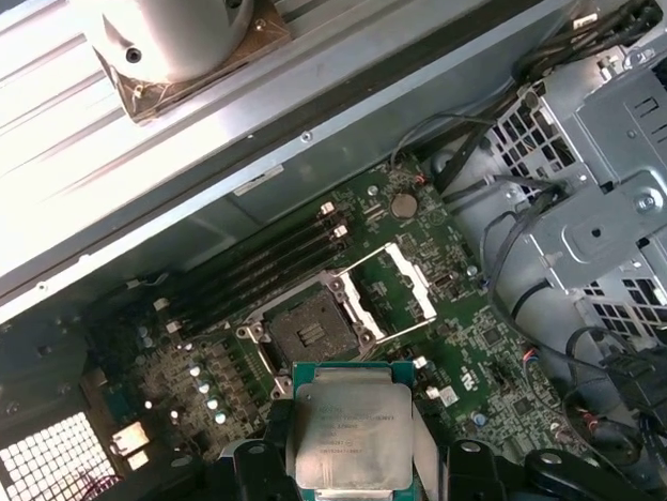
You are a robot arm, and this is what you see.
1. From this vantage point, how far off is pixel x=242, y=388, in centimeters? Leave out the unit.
32.8
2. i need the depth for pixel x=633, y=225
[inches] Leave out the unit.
10.1
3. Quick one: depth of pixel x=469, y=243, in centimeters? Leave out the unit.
35.2
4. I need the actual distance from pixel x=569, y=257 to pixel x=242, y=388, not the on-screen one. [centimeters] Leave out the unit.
24.8
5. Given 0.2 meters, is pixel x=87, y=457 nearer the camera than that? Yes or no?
No.
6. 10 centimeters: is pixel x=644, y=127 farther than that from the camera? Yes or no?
Yes.
